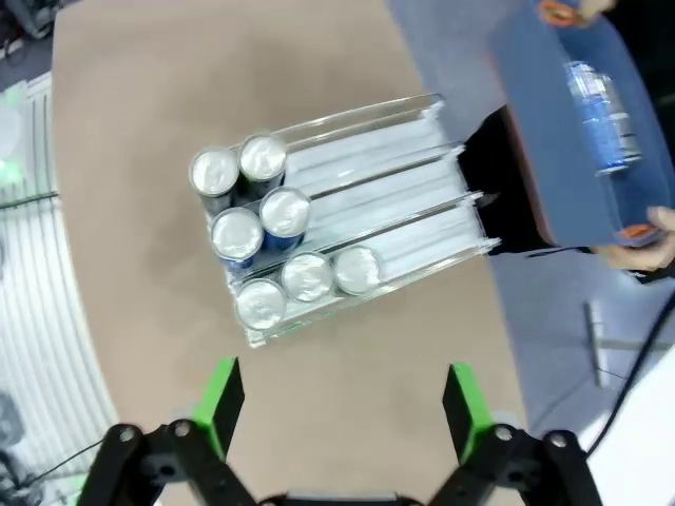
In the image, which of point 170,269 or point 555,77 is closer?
point 555,77

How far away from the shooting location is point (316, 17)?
54.2 centimetres

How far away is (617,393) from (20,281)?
2.655 metres

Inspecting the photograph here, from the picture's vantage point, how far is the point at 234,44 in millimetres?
512

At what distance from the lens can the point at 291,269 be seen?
14.22 inches

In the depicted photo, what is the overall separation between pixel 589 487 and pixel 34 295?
0.773 meters

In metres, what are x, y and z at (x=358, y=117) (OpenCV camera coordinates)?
(0.033, -0.220, 0.540)

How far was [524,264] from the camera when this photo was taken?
5.427ft

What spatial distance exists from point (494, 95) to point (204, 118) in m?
1.657

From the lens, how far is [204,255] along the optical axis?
0.482 metres

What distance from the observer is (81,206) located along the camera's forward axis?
1.481 ft

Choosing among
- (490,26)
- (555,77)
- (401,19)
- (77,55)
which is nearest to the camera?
(555,77)

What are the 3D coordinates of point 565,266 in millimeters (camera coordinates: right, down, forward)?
(1184, 10, 1703)

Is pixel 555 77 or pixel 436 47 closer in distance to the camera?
pixel 555 77

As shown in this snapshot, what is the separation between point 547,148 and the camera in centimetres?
32.9

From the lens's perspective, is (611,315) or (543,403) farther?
(611,315)

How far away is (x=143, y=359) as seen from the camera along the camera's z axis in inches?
17.88

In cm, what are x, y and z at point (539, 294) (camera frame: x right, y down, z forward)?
(99.2, 14.8, 166.0)

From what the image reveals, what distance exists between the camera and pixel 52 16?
1.093 metres

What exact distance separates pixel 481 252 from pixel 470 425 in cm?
49.8

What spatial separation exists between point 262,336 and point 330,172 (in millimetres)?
243

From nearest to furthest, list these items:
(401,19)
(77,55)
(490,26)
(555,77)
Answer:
1. (555,77)
2. (77,55)
3. (401,19)
4. (490,26)

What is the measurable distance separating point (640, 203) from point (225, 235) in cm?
47.9
